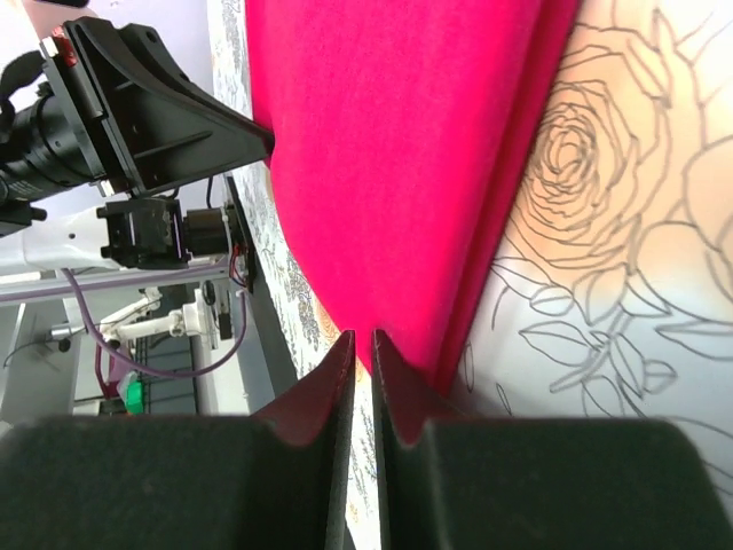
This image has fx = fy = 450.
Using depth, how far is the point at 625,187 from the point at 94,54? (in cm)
About 28.8 centimeters
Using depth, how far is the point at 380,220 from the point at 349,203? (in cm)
About 2.7 centimeters
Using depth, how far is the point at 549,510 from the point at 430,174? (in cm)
About 8.1 centimeters
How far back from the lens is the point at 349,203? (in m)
About 0.153 meters
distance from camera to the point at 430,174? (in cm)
About 10.1 centimeters
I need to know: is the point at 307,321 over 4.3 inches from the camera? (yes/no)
Yes
